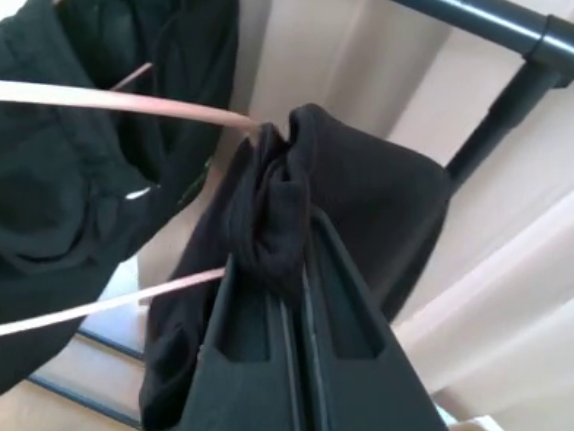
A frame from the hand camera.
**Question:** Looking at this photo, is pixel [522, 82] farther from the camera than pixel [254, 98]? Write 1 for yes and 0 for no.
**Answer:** 0

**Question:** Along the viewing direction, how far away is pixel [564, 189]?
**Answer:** 650 millimetres

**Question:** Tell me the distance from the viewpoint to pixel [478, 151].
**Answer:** 345 millimetres

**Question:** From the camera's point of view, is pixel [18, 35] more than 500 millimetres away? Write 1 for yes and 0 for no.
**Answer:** 0

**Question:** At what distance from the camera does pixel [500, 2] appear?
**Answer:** 282 millimetres

